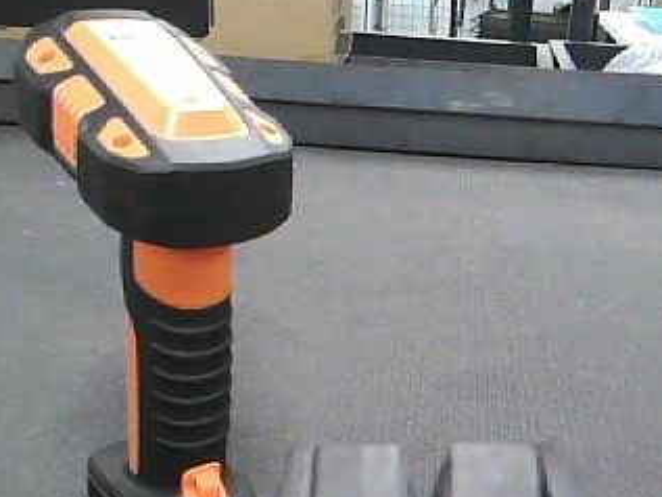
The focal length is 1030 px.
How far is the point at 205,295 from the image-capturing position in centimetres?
35.4

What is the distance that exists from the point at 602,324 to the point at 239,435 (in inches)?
9.46

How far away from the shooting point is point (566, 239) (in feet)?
2.43

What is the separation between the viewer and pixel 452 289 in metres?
0.65

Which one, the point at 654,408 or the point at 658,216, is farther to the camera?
the point at 658,216

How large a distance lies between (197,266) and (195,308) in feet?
0.05

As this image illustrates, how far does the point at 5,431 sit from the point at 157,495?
12.3cm

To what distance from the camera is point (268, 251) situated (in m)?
0.70

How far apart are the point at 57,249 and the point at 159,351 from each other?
35.6cm

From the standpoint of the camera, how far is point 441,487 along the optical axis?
0.10 meters

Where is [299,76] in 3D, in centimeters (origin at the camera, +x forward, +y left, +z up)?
(95.3, 2.8, 15.8)

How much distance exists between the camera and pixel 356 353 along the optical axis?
557mm

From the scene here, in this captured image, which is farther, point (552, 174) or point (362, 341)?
point (552, 174)

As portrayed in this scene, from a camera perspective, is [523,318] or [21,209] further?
[21,209]

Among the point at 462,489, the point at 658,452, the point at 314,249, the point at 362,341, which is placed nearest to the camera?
the point at 462,489

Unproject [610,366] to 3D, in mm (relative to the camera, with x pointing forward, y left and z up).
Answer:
(545, -150, -64)

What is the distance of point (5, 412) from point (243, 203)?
8.56 inches

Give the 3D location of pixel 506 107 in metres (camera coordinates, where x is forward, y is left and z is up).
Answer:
(0.938, -0.161, 0.129)

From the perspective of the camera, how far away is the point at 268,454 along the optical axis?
0.46m

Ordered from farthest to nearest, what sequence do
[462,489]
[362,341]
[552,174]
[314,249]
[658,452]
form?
[552,174] → [314,249] → [362,341] → [658,452] → [462,489]

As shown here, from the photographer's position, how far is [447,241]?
0.73 m

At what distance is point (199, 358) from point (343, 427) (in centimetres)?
14.0

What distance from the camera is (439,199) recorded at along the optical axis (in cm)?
82.3
